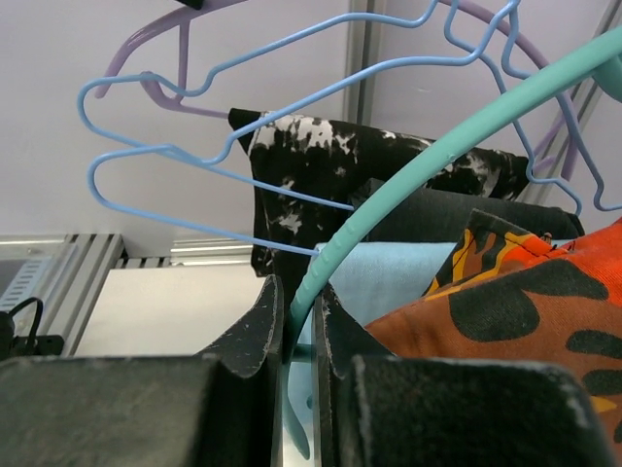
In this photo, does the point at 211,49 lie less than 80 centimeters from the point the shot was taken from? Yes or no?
yes
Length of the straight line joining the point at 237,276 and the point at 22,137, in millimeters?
approximately 364 millimeters
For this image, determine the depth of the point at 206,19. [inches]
approximately 18.4 inches
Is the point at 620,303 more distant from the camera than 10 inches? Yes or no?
no
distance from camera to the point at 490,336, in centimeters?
approximately 14.6 centimeters
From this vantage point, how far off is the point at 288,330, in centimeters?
approximately 12.1 centimeters
